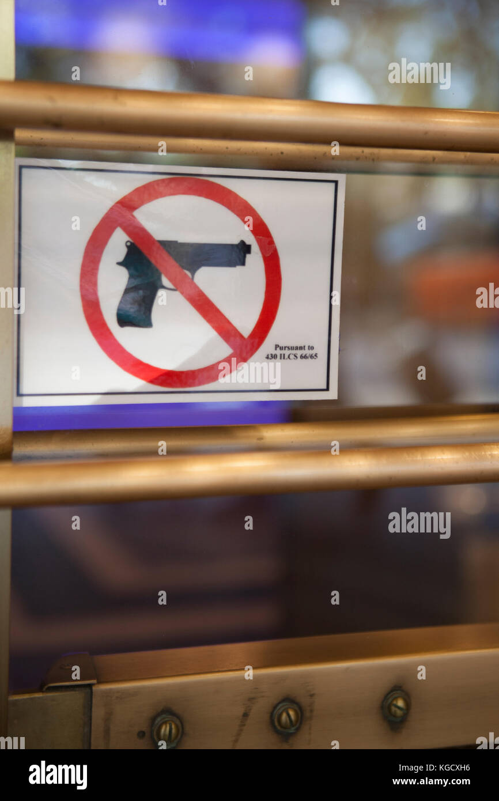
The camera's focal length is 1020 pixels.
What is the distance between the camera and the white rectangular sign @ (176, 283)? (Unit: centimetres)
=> It's roughly 46.0 centimetres from the lens.
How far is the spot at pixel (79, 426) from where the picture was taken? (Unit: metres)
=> It's roughly 0.455 metres from the lens.
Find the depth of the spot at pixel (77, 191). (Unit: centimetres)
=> Looks like 44.6 centimetres.
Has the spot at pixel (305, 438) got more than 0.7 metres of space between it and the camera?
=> No
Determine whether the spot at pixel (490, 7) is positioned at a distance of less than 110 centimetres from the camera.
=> Yes
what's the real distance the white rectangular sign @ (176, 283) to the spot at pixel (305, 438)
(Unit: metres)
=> Straight line: 0.092 metres.
